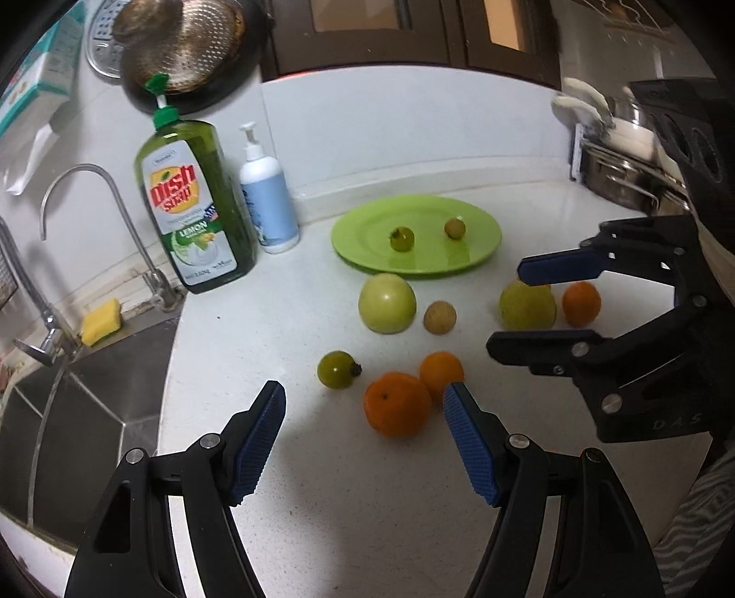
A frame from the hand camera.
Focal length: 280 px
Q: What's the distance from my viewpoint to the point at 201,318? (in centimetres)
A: It's about 30cm away.
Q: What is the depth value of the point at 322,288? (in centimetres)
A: The camera is 31cm from the point at 322,288.
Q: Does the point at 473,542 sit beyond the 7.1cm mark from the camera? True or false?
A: true
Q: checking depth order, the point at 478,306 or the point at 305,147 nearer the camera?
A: The point at 478,306 is closer to the camera.
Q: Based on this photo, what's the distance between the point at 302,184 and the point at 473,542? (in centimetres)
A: About 48cm, straight-line.
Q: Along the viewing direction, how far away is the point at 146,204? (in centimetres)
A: Estimated at 24cm.
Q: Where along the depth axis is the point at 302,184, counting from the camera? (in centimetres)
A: The camera is 42cm from the point at 302,184.
